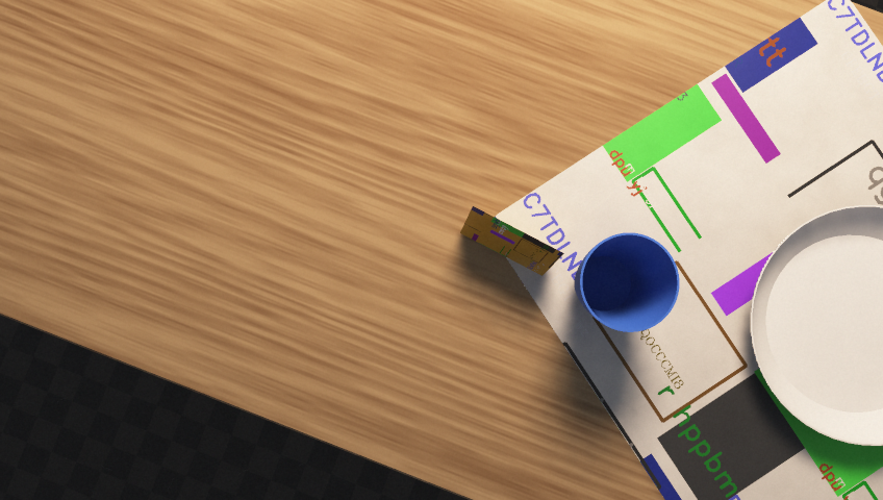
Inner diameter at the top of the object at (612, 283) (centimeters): 7.6 cm
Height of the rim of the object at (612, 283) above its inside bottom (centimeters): 9.9 cm
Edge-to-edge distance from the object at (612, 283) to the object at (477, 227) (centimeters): 1.6 cm
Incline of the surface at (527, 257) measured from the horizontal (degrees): 74°
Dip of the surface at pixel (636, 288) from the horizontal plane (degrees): 81°
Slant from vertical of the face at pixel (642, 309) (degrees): 8°
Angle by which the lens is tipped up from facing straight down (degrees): 3°
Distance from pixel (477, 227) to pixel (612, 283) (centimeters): 13.9 cm
